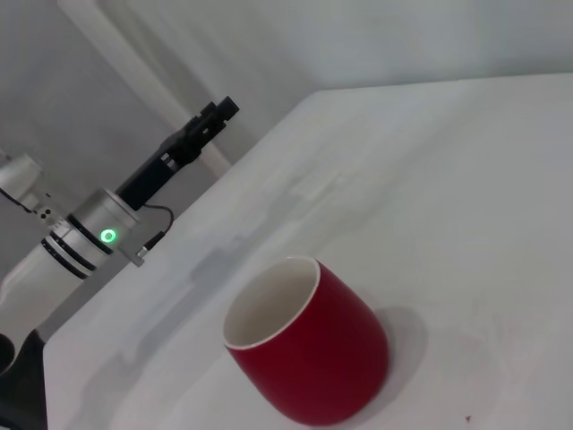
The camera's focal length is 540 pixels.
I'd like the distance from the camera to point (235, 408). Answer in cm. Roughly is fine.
Depth: 41 cm.
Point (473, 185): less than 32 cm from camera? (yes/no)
No.
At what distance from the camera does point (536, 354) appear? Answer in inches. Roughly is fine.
It's roughly 11 in from the lens.
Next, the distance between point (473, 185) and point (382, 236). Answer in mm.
They're about 82 mm apart.
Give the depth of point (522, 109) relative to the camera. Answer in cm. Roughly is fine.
Somewhere near 47 cm.
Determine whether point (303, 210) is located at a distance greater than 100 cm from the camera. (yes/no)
No.
